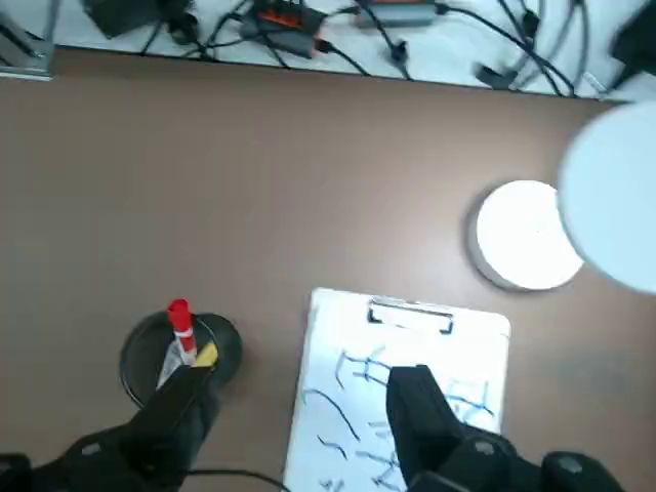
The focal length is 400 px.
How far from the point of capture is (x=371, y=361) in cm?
43.2

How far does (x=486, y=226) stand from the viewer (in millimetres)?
426

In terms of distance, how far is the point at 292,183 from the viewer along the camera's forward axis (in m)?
0.465

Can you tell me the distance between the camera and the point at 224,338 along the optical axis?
1.258ft

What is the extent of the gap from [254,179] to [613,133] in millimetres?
346

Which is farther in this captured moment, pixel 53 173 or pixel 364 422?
pixel 53 173

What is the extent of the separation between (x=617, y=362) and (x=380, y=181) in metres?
0.333

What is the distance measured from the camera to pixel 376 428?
1.386 feet

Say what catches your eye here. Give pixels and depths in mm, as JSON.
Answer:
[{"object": "pen cup", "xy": [216, 332], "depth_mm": 371}, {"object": "paper", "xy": [349, 401], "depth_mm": 426}]

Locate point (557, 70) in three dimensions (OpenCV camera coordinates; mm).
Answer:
(282, -225, 490)

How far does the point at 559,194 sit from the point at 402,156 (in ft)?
0.816

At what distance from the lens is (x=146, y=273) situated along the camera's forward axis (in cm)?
44.8

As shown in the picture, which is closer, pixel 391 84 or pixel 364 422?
pixel 364 422

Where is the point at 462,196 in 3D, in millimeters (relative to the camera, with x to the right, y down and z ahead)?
(154, -63, 464)

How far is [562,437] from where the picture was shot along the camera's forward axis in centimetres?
42.5

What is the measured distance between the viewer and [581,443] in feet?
1.392

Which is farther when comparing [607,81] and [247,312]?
[607,81]

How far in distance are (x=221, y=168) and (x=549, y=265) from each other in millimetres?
382
